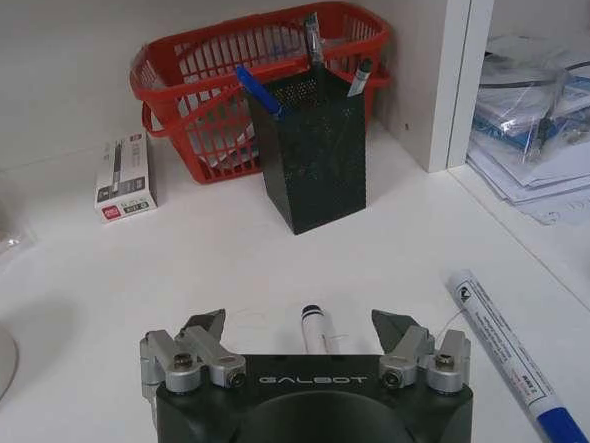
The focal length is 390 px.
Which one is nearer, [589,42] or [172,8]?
[172,8]

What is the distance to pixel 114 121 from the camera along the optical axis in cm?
51.1

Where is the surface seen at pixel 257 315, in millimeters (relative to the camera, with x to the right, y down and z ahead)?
(-27, 68, 279)

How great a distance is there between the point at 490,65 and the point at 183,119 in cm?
34.6

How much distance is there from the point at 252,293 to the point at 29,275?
0.711 feet

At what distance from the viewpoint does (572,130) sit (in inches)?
14.18

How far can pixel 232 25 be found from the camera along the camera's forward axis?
1.514 ft

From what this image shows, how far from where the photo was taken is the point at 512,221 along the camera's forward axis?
1.043 ft

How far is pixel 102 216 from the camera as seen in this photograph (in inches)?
15.14

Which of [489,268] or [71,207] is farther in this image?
[71,207]

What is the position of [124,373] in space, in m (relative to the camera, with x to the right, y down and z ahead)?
(-0.115, 0.103, 0.257)

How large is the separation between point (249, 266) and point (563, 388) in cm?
21.8

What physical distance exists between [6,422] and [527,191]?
1.372 ft

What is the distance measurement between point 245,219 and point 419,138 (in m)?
0.183

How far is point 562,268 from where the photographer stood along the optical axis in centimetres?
27.8

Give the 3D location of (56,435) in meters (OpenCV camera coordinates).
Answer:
(-0.146, 0.131, 0.230)

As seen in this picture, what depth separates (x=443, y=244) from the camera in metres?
0.308

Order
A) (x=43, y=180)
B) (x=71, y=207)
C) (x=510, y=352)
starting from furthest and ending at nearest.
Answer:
(x=43, y=180) > (x=71, y=207) > (x=510, y=352)

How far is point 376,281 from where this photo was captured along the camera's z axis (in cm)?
29.0

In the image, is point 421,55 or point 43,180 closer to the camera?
point 421,55

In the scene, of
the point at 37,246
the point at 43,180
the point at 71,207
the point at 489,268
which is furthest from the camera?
the point at 43,180

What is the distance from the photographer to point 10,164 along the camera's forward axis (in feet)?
1.679

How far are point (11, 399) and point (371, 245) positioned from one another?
280 mm
